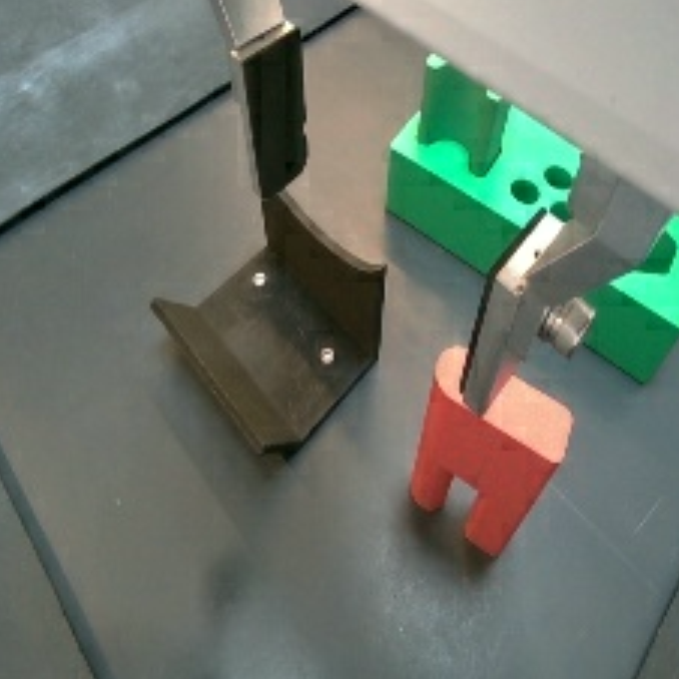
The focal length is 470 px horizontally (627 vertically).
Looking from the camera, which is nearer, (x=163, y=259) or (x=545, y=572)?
(x=545, y=572)

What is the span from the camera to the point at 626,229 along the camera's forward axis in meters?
0.083

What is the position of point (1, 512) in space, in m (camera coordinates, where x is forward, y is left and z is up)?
(0.279, 0.201, -0.077)

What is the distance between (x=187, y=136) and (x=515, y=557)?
1.314 feet

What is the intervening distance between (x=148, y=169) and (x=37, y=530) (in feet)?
0.843

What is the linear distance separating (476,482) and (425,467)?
3.2cm

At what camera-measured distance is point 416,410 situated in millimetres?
325

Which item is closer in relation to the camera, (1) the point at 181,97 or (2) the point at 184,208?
(2) the point at 184,208

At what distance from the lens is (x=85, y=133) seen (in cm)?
43.1

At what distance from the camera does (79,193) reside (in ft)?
1.404

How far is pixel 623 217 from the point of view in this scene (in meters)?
0.083

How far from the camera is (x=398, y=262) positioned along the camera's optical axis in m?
0.386

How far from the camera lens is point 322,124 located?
0.470 meters

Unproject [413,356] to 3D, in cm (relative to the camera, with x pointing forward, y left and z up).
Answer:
(34.5, -5.4, -0.9)

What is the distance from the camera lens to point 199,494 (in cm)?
29.9

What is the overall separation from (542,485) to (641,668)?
0.376ft

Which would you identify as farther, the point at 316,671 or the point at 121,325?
the point at 121,325

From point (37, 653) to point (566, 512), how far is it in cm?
30.5

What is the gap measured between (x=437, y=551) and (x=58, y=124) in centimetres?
41.6

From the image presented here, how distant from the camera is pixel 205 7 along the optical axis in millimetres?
485

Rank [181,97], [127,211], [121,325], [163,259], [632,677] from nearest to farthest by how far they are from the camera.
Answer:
[632,677]
[121,325]
[163,259]
[127,211]
[181,97]

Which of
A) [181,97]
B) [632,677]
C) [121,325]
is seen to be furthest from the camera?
[181,97]

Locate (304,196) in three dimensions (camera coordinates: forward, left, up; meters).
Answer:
(0.423, 0.031, 0.096)
